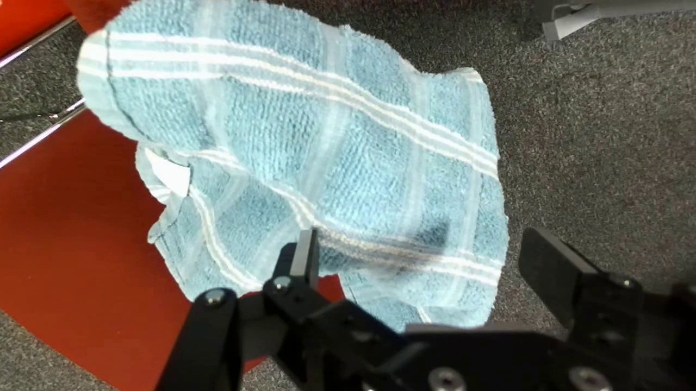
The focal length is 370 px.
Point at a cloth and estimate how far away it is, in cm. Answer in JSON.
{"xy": [304, 119], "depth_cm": 14.0}
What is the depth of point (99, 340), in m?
0.537
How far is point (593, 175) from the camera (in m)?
1.116
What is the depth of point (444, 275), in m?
0.186
